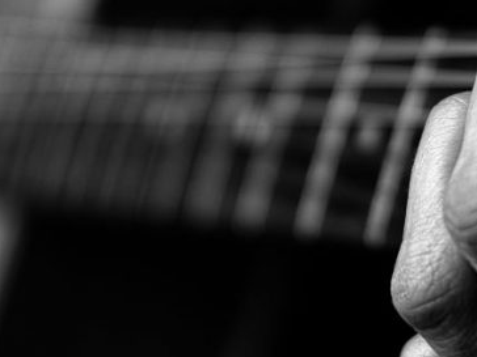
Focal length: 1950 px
- What's the camera depth reading for the fret wire at (x=402, y=139)?
- I'd estimate 38.8 cm.
- How long would the fret wire at (x=402, y=139) be if I held it up to a ruler?
- Estimated 4.5 cm.
- What depth would a depth sensor at the camera report for the guitar neck at (x=292, y=120)?
- The guitar neck at (x=292, y=120) sits about 45.3 cm away.
